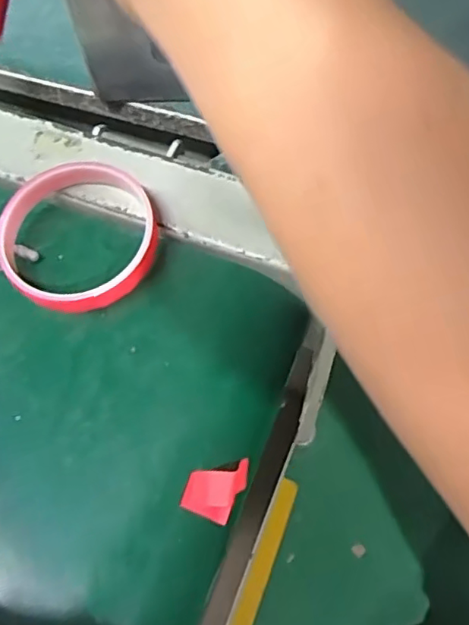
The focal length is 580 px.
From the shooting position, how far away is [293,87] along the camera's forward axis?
0.104 metres

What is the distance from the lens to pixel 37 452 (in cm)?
27.6

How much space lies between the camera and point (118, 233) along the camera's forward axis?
1.071ft

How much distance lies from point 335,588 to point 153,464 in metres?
0.777

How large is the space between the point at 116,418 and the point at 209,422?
0.144ft

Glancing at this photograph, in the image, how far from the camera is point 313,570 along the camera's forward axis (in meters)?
0.943

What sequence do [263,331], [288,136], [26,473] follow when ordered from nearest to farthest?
1. [288,136]
2. [26,473]
3. [263,331]

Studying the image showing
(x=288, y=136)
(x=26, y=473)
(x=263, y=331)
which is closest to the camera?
(x=288, y=136)

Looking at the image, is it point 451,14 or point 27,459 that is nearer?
point 27,459

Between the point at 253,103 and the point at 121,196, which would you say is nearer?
the point at 253,103

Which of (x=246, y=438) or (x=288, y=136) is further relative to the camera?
(x=246, y=438)

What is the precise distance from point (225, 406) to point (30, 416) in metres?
0.094

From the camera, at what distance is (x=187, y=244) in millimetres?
318

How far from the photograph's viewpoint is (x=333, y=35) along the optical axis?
0.331 ft

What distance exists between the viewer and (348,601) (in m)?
0.935

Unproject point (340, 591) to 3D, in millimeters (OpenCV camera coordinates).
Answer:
(162, 425, 938)

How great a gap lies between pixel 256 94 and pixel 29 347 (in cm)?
22.8

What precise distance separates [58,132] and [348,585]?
84.3 cm

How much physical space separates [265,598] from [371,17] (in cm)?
96.5

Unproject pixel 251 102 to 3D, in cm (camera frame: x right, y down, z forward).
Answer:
(0.3, -4.1, 10.8)

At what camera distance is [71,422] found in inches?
11.04

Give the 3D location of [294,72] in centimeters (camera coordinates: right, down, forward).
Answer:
(1.1, -4.4, 10.3)

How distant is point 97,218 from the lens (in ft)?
1.087
